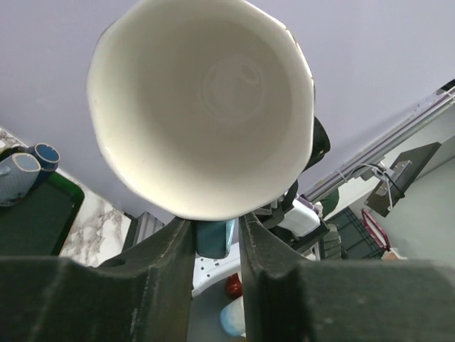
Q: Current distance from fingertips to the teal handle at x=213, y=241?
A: 0.024 m
